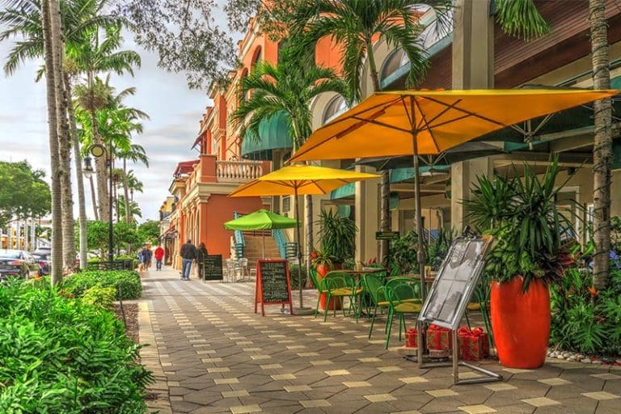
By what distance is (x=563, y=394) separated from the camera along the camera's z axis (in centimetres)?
480

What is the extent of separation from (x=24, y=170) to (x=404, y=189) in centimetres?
5848

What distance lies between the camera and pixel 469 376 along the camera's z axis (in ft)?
18.0

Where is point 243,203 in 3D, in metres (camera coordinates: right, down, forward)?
(-3.14, -0.17, 28.16)

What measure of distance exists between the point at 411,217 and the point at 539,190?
2189 centimetres

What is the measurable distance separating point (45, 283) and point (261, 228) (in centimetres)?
1107

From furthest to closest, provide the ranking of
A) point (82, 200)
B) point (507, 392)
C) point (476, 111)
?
point (82, 200) > point (476, 111) > point (507, 392)

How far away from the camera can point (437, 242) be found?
1079 centimetres

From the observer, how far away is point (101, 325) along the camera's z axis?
3.38 metres

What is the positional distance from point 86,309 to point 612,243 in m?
6.25

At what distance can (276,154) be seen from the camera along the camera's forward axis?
87.0 feet

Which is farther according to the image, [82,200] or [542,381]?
[82,200]

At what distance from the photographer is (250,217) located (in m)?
16.3

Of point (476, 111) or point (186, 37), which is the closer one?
point (476, 111)

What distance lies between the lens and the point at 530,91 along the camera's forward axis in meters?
4.94

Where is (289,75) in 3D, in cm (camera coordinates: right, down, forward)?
(-55, -340, 1546)

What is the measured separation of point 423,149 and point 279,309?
5206 millimetres

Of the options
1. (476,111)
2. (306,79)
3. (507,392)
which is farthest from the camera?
(306,79)

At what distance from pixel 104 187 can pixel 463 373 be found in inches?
979

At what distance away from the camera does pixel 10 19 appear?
16266 millimetres

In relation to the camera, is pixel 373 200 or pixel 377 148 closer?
pixel 377 148

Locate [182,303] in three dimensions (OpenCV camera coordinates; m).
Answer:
(-2.76, 2.08, 12.89)

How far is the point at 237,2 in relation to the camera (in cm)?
959
